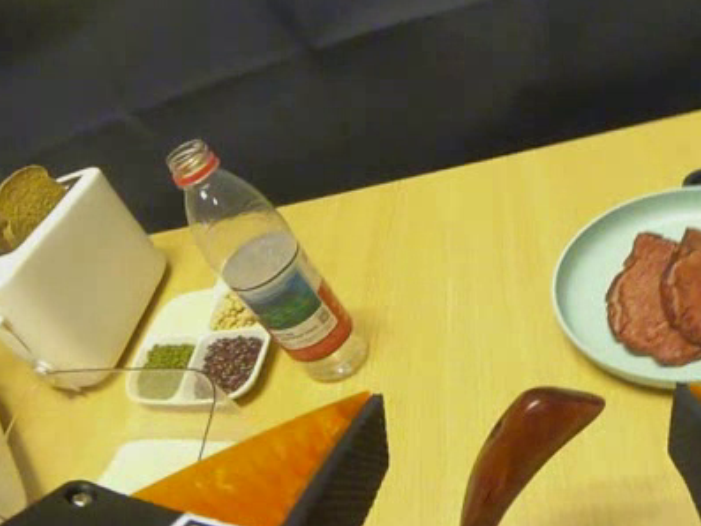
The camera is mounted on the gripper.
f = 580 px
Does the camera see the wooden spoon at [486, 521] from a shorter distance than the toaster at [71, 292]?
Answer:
yes
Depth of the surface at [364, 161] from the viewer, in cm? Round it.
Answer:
76 cm
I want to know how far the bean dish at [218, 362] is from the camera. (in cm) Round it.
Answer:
52 cm
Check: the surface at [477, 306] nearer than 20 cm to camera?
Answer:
no
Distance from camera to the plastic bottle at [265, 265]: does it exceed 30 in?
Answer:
no
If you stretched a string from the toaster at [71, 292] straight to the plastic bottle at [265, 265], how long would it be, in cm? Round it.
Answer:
29 cm
